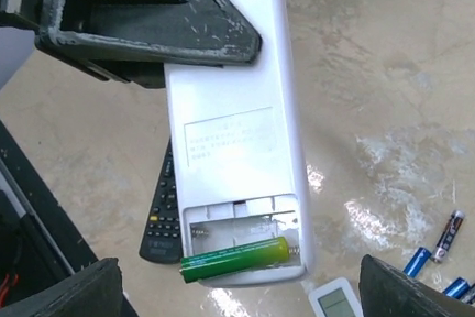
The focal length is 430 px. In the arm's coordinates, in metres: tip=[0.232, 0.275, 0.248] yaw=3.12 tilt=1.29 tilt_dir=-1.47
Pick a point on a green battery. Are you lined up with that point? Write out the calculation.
Green battery: pixel (235, 259)
Going straight down, the gripper lands at: (263, 281)
Gap right in the picture ≈ -0.007 m
Gap up in the picture ≈ 0.008 m
Picture right, in the arm's axes = (cos(yaw), sin(yaw)) = (cos(3.12), sin(3.12)) = (-1.000, 0.022)
Picture up, in the arm's axes = (-sin(yaw), cos(yaw)) = (-0.022, -1.000)
Move = gap right × picture right + gap up × picture up = -0.007 × (-1.000, 0.022) + 0.008 × (-0.022, -1.000) = (0.007, -0.008) m
New position = tip + move = (0.232, 0.275) + (0.007, -0.008) = (0.239, 0.267) m
Distance to move = √(0.007² + (-0.008)²) = 0.011 m
Lined up (within 0.02 m)? 0.011 < 0.02, so yes
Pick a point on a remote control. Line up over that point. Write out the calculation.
Remote control: pixel (235, 110)
Going straight down, the gripper lands at: (263, 281)
Gap right in the picture ≈ 0.001 m
Gap up in the picture ≈ 0.062 m
Picture right, in the arm's axes = (cos(yaw), sin(yaw)) = (cos(3.12), sin(3.12)) = (-1.000, 0.022)
Picture up, in the arm's axes = (-sin(yaw), cos(yaw)) = (-0.022, -1.000)
Move = gap right × picture right + gap up × picture up = 0.001 × (-1.000, 0.022) + 0.062 × (-0.022, -1.000) = (-0.002, -0.062) m
New position = tip + move = (0.232, 0.275) + (-0.002, -0.062) = (0.230, 0.213) m
Distance to move = √((-0.002)² + (-0.062)²) = 0.062 m
Lined up already (within 0.02 m)? 0.062 ≥ 0.02, so no
